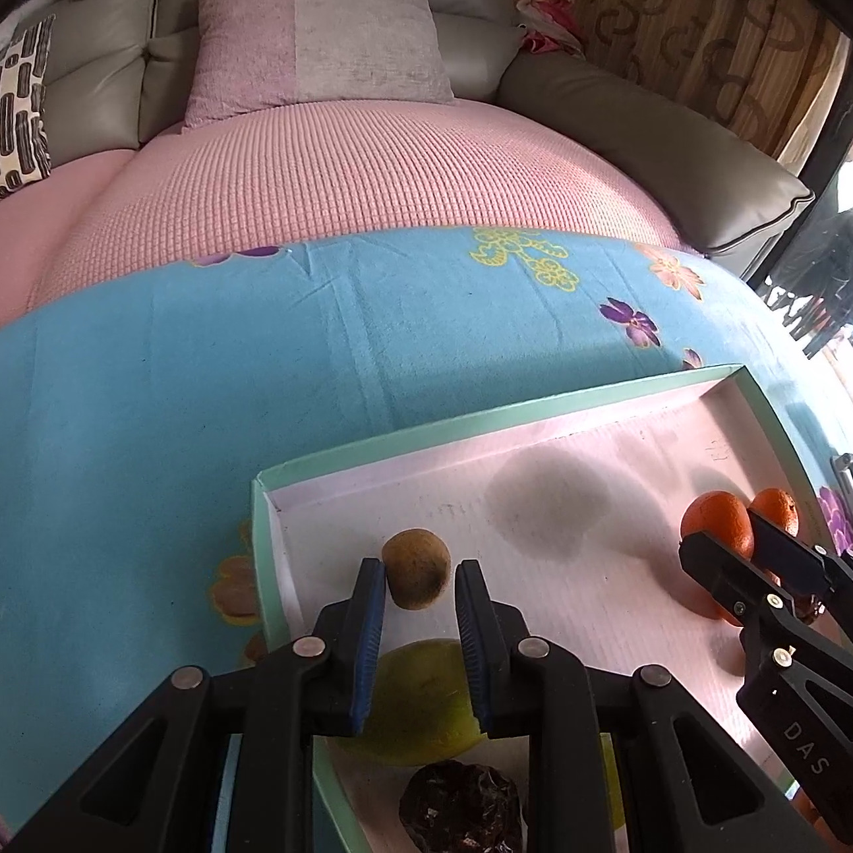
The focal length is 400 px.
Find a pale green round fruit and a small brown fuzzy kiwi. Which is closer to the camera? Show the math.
Pale green round fruit: pixel (418, 705), depth ≈ 9.4 cm
Small brown fuzzy kiwi: pixel (416, 569), depth ≈ 12.5 cm
Comparison: 9.4 < 12.5
Answer: pale green round fruit
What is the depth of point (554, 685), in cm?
6.3
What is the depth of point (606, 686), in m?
0.067
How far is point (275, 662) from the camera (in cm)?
7.0
